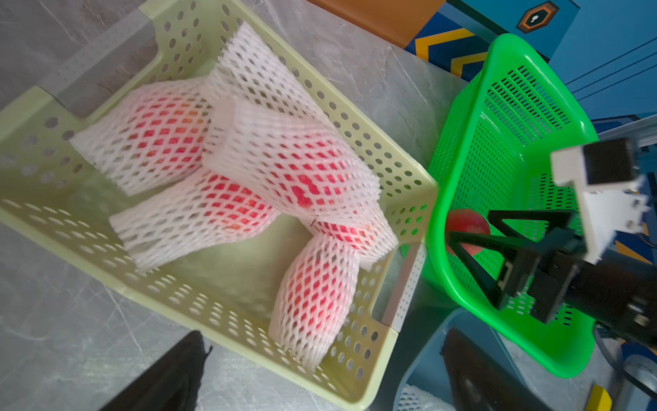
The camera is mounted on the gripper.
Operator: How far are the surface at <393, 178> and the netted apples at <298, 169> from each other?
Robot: Approximately 0.155 m.
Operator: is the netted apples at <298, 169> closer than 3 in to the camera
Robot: No.
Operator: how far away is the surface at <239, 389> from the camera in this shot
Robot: Approximately 0.225 m.
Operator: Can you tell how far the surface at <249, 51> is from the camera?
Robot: Approximately 0.183 m.
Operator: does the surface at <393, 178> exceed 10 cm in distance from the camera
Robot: Yes.
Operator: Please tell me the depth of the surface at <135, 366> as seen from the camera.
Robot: Approximately 0.199 m.
